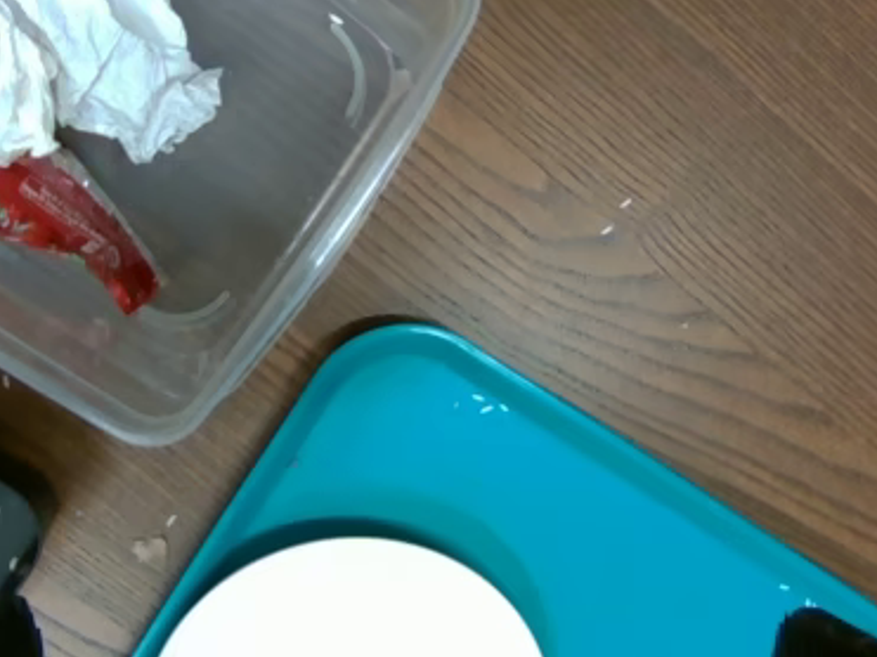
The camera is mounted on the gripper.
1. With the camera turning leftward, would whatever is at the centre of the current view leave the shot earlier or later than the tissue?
earlier
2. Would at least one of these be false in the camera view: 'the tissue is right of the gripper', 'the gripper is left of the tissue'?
yes
